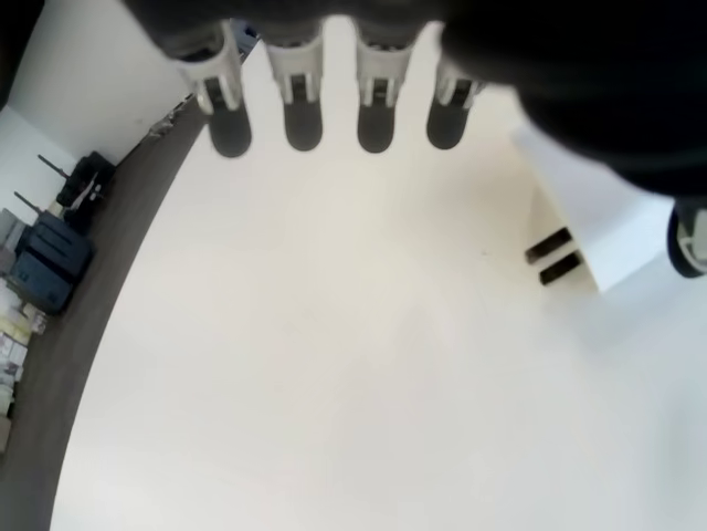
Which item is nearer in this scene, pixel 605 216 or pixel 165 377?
pixel 605 216

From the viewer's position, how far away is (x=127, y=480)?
26.1cm

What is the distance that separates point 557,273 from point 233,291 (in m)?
0.206

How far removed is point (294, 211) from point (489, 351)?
175 millimetres

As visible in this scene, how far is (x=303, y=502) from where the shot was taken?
163 millimetres

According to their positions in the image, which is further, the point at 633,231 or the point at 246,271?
the point at 246,271

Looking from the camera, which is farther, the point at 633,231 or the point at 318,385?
the point at 318,385

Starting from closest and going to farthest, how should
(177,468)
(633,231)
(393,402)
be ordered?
1. (633,231)
2. (393,402)
3. (177,468)

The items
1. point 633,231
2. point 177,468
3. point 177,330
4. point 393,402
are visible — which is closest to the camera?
point 633,231

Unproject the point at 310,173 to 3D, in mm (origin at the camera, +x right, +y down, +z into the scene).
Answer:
(-26, -63, 304)

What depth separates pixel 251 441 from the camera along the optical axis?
0.661 ft

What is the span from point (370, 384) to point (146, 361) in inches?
9.01

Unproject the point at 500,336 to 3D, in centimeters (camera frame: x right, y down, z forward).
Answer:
(5.0, 2.3, 14.8)

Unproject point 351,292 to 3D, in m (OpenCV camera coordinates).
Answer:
(0.000, 0.011, 0.211)

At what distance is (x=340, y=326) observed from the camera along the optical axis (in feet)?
0.668

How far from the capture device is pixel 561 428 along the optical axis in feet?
0.382

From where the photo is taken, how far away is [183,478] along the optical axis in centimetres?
22.1

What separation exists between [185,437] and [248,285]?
10.1 cm

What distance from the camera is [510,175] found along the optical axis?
0.599 ft

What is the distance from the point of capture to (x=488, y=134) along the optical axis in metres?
0.205

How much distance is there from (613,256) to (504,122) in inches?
4.33

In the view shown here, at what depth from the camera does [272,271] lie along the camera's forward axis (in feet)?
0.882

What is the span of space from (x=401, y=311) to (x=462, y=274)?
29mm
